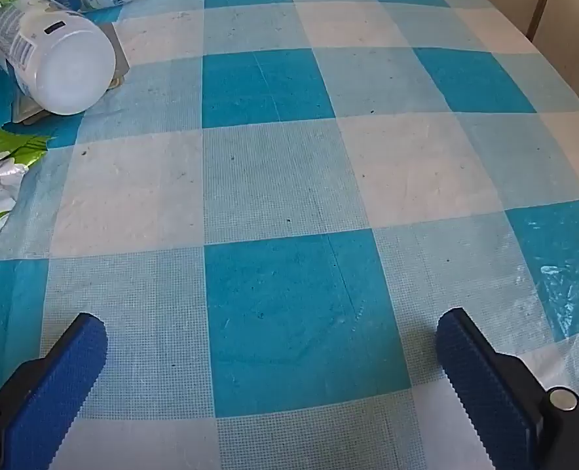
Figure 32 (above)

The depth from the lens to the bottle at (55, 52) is 11.7 cm.
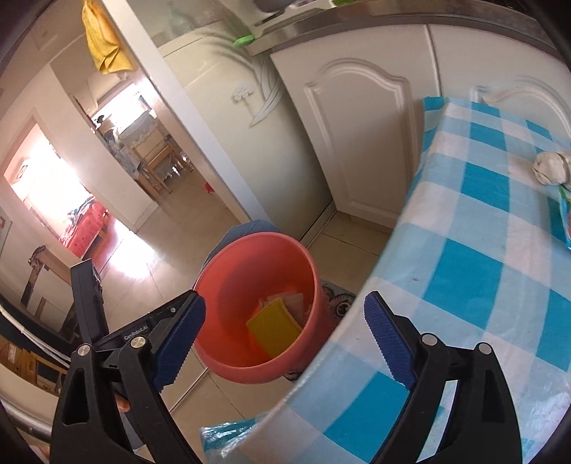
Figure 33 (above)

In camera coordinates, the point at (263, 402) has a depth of 59.3 cm.
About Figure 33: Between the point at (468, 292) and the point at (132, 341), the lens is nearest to the point at (132, 341).
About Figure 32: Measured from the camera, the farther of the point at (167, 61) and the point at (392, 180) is the point at (167, 61).
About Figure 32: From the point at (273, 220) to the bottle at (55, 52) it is 10.1 cm.
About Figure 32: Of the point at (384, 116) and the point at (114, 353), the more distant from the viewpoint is the point at (384, 116).
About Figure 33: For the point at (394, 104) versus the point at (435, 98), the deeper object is the point at (394, 104).
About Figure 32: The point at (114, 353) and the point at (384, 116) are 13.8 cm apart.
